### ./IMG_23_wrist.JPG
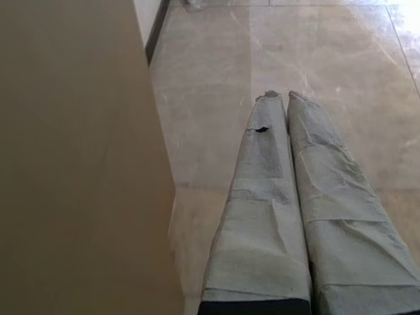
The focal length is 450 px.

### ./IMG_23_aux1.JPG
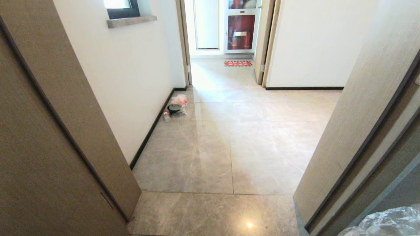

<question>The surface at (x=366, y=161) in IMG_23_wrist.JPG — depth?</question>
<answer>38.9 in.</answer>
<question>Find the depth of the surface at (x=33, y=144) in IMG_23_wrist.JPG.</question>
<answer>11.4 in.</answer>
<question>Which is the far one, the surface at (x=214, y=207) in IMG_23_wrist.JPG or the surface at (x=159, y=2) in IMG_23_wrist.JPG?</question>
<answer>The surface at (x=159, y=2) in IMG_23_wrist.JPG.</answer>
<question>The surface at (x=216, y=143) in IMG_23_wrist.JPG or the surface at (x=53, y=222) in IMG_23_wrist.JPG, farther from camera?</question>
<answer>The surface at (x=216, y=143) in IMG_23_wrist.JPG.</answer>
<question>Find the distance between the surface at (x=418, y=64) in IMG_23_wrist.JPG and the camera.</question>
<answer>47.8 in.</answer>
